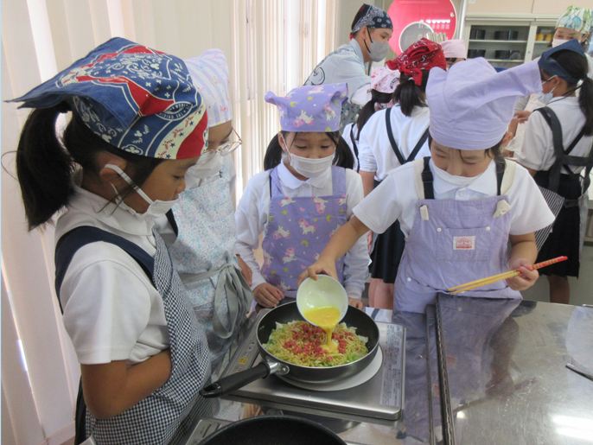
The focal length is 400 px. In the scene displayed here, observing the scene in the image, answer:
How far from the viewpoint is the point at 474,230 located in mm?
1091

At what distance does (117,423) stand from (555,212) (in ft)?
7.01

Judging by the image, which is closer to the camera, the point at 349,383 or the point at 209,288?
the point at 349,383

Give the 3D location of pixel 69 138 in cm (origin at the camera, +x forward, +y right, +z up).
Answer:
(63, -36, 13)

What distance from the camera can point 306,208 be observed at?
1325 mm

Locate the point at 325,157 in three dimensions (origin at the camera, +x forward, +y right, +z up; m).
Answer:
(1.28, 0.09, 0.21)

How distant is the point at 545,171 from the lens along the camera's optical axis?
7.12 feet

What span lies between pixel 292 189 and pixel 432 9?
14.4ft

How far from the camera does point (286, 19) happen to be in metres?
3.37

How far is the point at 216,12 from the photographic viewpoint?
6.27ft

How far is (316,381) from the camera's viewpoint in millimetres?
770

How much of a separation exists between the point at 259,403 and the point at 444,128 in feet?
2.53

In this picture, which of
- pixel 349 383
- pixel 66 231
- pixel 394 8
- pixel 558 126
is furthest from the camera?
pixel 394 8

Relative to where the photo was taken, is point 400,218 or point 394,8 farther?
point 394,8

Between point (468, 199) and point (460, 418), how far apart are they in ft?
1.97

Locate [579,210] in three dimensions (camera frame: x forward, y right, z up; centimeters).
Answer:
(213, 150, 6)

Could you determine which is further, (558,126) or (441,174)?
(558,126)

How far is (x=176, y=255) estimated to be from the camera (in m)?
0.94

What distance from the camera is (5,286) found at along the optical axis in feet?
3.88

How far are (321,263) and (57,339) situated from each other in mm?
978

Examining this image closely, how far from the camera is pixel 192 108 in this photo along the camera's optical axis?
2.11 ft

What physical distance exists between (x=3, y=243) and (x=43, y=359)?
0.44 meters

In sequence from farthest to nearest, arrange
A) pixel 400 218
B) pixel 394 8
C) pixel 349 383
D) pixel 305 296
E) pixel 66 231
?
pixel 394 8, pixel 400 218, pixel 305 296, pixel 349 383, pixel 66 231
